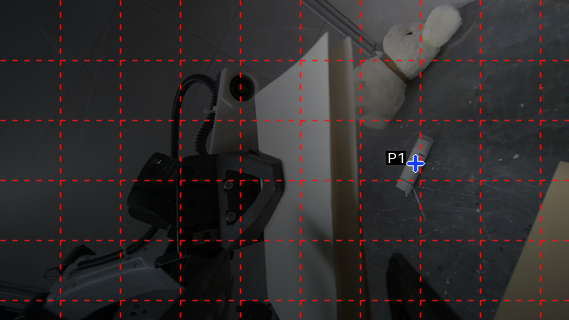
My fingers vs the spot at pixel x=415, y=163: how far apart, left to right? Roughly 7.2 in right for the spot at pixel x=415, y=163.
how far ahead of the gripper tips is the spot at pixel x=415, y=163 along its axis 10.3 in along the approach axis.
